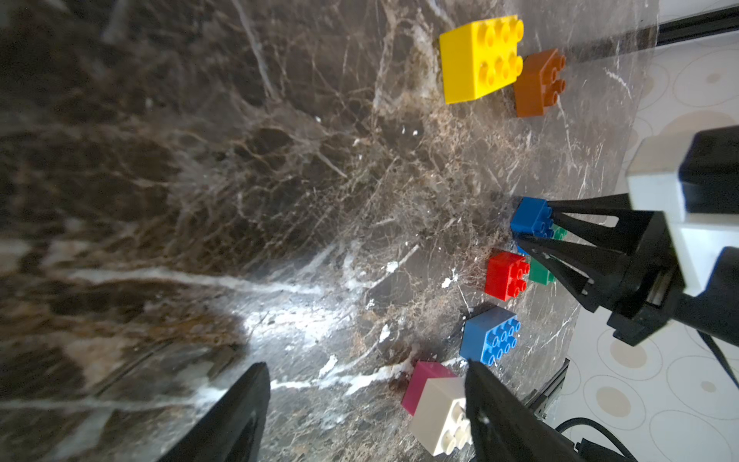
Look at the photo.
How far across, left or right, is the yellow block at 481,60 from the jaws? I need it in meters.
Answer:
Maybe 0.059 m right.
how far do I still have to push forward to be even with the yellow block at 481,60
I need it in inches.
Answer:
Estimated 3.7 in.
